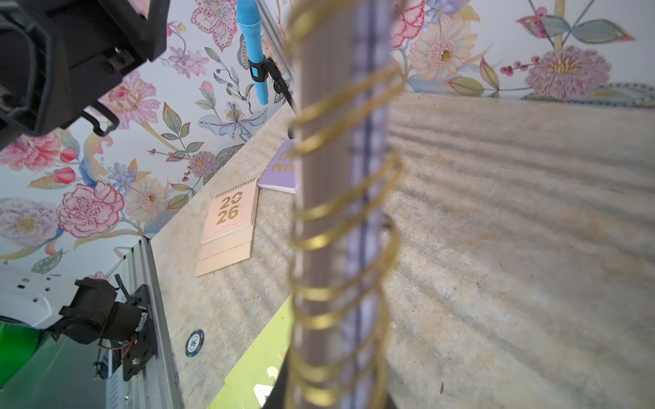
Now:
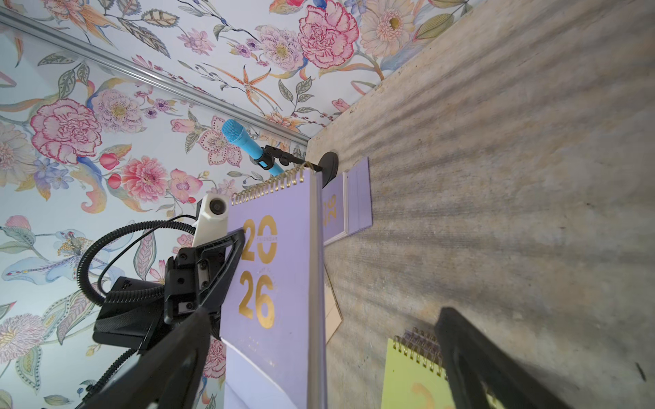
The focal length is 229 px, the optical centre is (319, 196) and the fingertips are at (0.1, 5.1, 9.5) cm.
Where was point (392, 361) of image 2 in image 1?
[285, 311]
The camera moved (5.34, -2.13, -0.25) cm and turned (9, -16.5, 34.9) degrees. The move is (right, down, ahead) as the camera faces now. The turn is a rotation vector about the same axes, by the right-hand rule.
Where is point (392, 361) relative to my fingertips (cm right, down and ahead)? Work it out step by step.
In image 1: (285, 311)
Lens distortion: small, but non-square pixels can throw off triangulation
Estimated depth: about 28.5 cm
Right of the camera: about 9.0 cm
Down from the camera: about 19.2 cm
From the fingertips = (right, down, depth) - fingertips = (9.0, 19.2, 28.5) - (0.1, 5.1, 9.5) = (8.9, 14.1, 19.0) cm
Is that point where the fingertips would close? no
